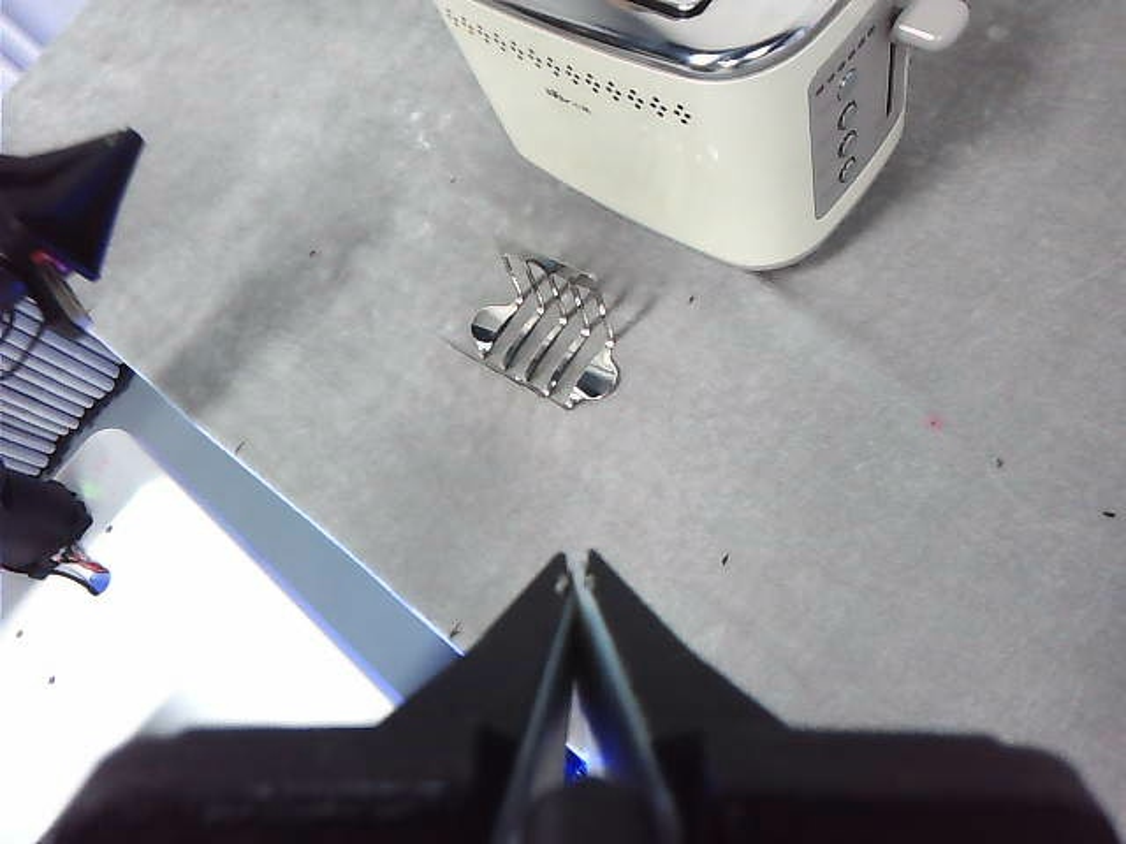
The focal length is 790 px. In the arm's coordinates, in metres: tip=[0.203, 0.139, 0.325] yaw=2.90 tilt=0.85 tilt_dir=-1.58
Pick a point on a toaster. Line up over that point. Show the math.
Toaster: at (729, 123)
Going straight down, the gripper lands at: (728, 742)
Error right in the picture ≈ 0.029 m
Error up in the picture ≈ 0.246 m
Picture right, in the arm's axes = (cos(yaw), sin(yaw)) = (cos(2.90), sin(2.90)) = (-0.971, 0.239)
Picture up, in the arm's axes = (-sin(yaw), cos(yaw)) = (-0.239, -0.971)
Move = error right × picture right + error up × picture up = 0.029 × (-0.971, 0.239) + 0.246 × (-0.239, -0.971) = (-0.087, -0.232) m
Goal = tip + move = (0.203, 0.139) + (-0.087, -0.232) = (0.116, -0.093) m
Length of the move = √((-0.087)² + (-0.232)²) = 0.248 m
Already lined up (within 0.02 m)? 0.248 ≥ 0.02, so no
